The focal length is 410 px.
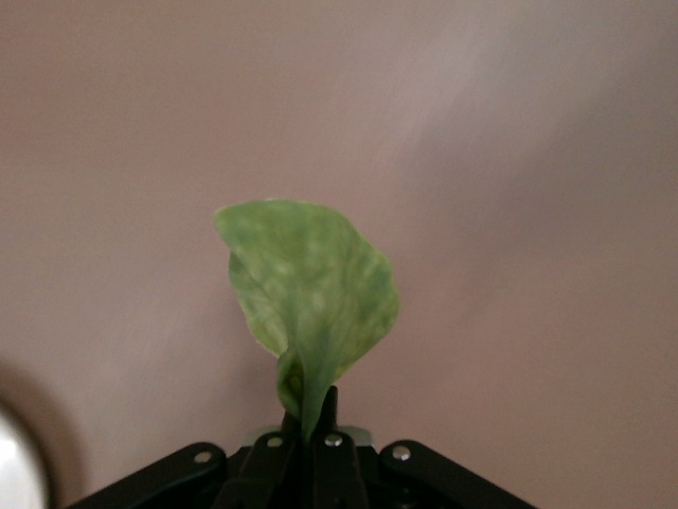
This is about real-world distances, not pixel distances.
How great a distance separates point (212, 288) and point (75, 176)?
12.7 cm

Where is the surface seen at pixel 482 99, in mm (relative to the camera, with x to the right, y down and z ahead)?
(94, -104, 271)

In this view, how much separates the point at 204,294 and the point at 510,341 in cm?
22.2

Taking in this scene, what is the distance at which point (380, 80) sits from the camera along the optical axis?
27.3 centimetres

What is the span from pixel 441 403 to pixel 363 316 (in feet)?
0.462

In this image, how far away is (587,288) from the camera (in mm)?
283

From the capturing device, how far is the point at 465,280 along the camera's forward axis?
11.31 inches

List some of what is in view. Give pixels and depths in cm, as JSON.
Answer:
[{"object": "lettuce", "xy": [309, 300], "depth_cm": 19.1}]

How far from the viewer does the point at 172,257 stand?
0.296 meters

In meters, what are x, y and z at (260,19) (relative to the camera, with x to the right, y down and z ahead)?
(-0.055, -0.158, 0.272)

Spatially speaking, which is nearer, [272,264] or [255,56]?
[272,264]

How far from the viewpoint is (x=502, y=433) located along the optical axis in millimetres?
300

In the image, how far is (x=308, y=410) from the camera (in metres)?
0.186

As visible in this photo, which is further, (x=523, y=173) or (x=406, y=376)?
(x=406, y=376)

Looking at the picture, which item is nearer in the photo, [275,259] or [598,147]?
[275,259]

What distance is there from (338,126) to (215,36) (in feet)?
0.338

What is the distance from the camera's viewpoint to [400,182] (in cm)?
28.1

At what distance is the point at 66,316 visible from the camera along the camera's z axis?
0.306 metres
